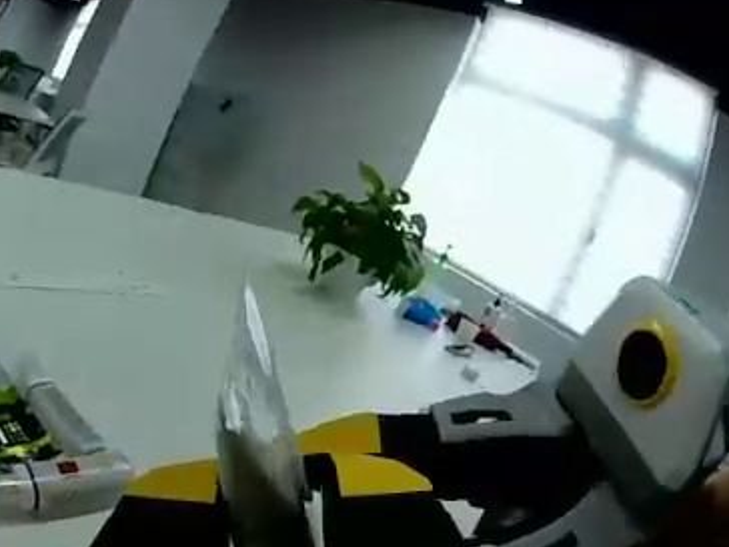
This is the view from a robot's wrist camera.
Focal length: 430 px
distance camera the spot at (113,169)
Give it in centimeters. 262.8 centimeters
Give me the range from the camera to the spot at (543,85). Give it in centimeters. 240.9 centimeters
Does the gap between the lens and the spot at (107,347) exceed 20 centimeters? yep
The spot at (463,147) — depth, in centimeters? 263.3 centimeters
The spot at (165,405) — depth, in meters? 0.392 meters
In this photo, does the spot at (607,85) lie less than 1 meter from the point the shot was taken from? nope
